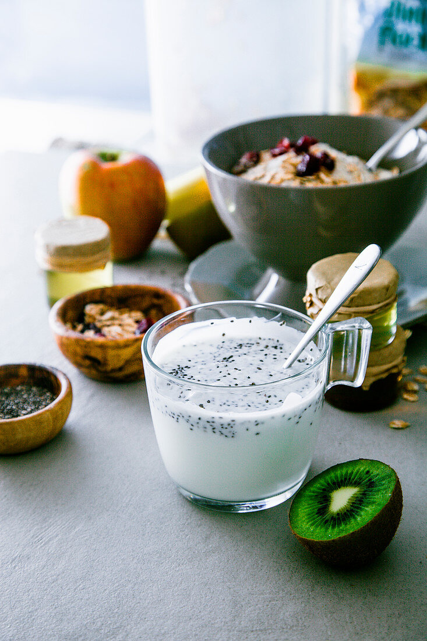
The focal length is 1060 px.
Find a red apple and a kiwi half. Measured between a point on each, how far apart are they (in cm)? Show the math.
Red apple: pixel (115, 196), depth ≈ 77.1 cm
Kiwi half: pixel (348, 512), depth ≈ 49.0 cm
Offset across the image ≈ 22.5 cm
Depth offset = 77.1 - 49.0 = 28.1 cm
Straight-line distance = √(offset across the image² + depth offset²) = √(22.5² + 28.1²) = 36.0 cm
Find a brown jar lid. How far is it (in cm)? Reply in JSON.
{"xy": [363, 294], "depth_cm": 56.1}
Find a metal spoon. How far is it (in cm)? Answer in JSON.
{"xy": [339, 295], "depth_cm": 52.7}
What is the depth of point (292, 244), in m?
0.637
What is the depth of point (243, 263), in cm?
73.7
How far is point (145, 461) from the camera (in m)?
0.570
